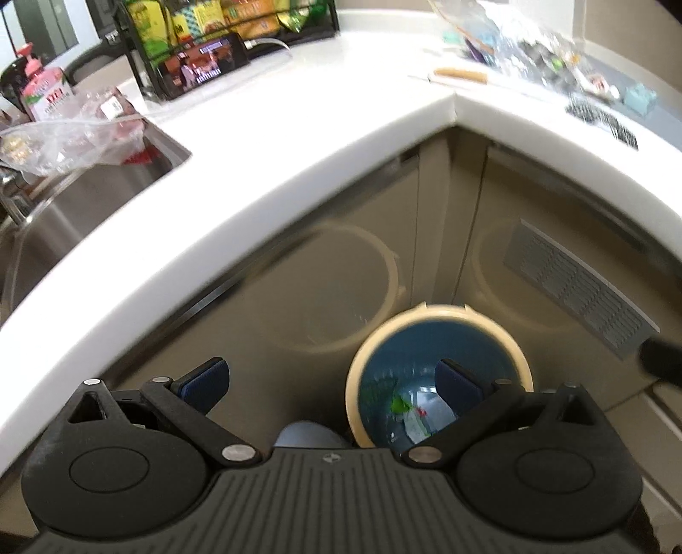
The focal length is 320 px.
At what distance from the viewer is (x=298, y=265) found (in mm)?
282

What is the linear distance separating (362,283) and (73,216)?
0.521 metres

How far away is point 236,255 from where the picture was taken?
213 millimetres

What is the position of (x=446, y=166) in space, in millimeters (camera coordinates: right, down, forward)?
(138, -145, 361)

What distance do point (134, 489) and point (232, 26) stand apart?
647mm

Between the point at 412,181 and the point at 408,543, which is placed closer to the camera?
the point at 408,543

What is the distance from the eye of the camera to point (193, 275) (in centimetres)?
19.6

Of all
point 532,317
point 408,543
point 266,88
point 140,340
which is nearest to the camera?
point 408,543

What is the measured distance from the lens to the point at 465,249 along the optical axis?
44.9cm

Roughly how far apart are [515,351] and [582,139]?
1.114ft

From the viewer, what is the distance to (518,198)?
1.028 feet

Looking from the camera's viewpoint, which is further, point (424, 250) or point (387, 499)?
point (424, 250)

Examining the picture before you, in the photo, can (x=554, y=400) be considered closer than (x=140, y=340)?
Yes

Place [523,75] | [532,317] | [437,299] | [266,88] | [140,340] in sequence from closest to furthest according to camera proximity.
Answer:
[140,340], [523,75], [266,88], [532,317], [437,299]

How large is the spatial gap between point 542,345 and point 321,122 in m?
0.446

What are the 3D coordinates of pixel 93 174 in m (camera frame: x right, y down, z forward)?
(-0.425, -0.192, 0.413)

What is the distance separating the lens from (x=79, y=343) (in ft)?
0.499

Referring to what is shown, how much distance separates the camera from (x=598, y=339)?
30.9 centimetres

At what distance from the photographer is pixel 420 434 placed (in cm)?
59.9

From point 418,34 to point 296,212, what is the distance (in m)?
0.488

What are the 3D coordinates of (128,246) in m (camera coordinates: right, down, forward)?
(-0.148, -0.026, 0.192)

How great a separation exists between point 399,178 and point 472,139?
10.9cm

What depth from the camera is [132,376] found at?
0.214 meters
